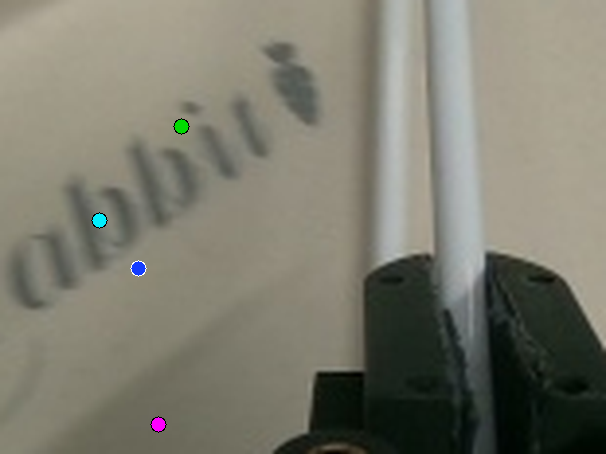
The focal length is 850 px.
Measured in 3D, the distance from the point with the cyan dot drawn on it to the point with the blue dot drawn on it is 12 mm.
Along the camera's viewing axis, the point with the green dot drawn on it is 170 mm out.
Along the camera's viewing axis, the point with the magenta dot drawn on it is 143 mm out.
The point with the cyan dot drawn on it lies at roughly 159 mm from the camera.
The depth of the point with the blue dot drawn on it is 155 mm.
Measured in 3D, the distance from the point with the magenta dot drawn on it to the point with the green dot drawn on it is 59 mm.
